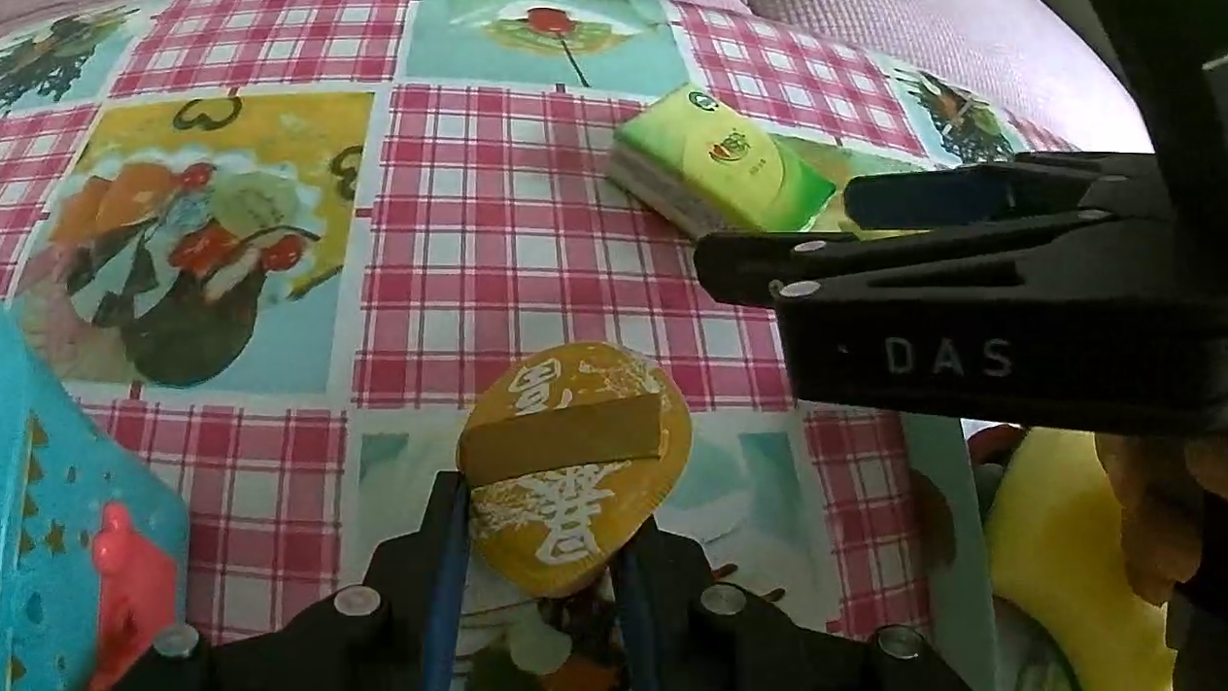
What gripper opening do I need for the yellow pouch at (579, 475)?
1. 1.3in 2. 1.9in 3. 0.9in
2.
